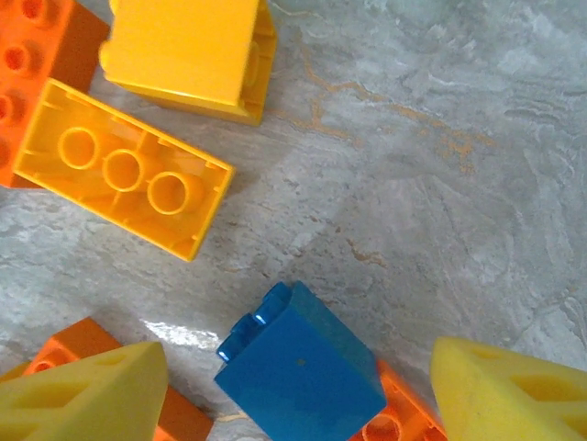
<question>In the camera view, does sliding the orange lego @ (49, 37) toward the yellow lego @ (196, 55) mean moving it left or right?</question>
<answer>Right</answer>
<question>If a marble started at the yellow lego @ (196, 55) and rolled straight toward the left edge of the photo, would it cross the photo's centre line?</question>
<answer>No</answer>
